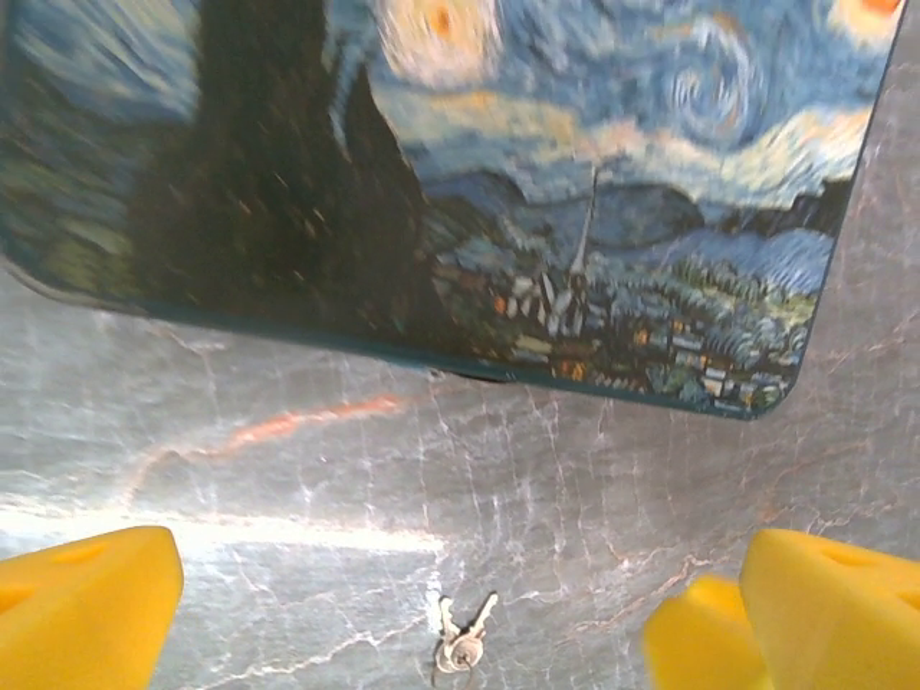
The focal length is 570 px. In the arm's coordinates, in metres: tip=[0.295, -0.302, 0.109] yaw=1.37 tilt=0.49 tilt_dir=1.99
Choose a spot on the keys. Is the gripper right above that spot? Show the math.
Keys: pixel (463, 641)
Going straight down, the gripper lands at: (343, 409)
Offset right in the picture ≈ 0.039 m
Offset up in the picture ≈ -0.096 m
Picture right, in the arm's axes = (cos(yaw), sin(yaw)) = (cos(1.37), sin(1.37)) = (0.199, 0.980)
Picture up, in the arm's axes = (-sin(yaw), cos(yaw)) = (-0.980, 0.199)
Move = offset right × picture right + offset up × picture up = 0.039 × (0.199, 0.980) + (-0.096) × (-0.980, 0.199) = (0.102, 0.019) m
Target = tip + move = (0.295, -0.302) + (0.102, 0.019) = (0.397, -0.283) m
Distance to move = √(0.102² + 0.019²) = 0.104 m
Lined up (within 0.02 m)? 0.104 ≥ 0.02, so no
